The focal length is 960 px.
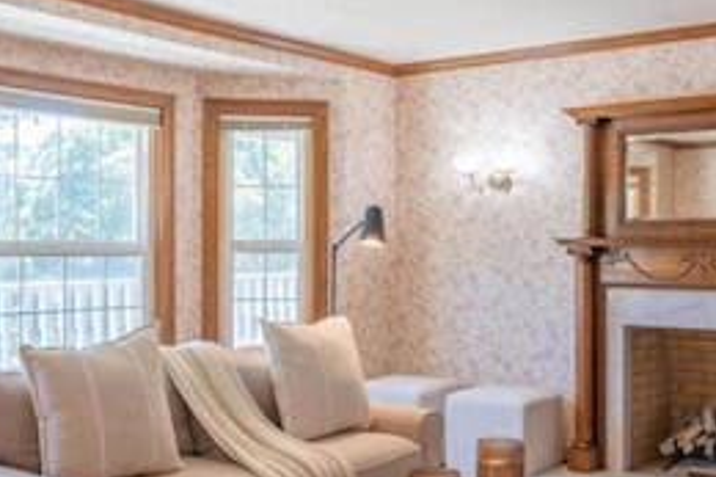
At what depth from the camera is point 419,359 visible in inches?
244

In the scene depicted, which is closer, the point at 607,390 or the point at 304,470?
the point at 304,470

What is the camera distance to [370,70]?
6.08 meters

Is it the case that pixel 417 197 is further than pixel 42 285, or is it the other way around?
pixel 417 197

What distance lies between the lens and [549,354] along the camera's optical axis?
5.68 m

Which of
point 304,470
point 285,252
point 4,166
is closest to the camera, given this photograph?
point 304,470

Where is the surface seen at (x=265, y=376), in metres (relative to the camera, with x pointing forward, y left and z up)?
(4.04, 0.39, -0.58)

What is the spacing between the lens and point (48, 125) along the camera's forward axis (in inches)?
196

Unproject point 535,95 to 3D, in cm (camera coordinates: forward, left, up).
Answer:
(576, -106, 85)

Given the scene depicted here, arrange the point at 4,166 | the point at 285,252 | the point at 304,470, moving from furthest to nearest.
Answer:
the point at 285,252 → the point at 4,166 → the point at 304,470

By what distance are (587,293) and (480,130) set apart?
1.25 metres

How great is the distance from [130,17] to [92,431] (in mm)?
2296

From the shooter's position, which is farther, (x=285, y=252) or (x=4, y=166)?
(x=285, y=252)

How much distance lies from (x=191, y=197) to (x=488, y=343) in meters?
2.01

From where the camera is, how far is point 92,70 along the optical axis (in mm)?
5098

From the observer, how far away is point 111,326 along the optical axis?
523cm

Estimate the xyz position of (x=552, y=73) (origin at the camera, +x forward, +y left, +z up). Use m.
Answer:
(5.70, -1.15, 0.97)

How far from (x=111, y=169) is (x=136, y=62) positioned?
601 mm

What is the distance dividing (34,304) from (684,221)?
3425 millimetres

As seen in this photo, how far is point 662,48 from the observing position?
5.28 metres

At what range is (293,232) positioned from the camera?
5.86 m

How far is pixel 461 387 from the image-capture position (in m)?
5.74

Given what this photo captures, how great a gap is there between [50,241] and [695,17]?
351 cm
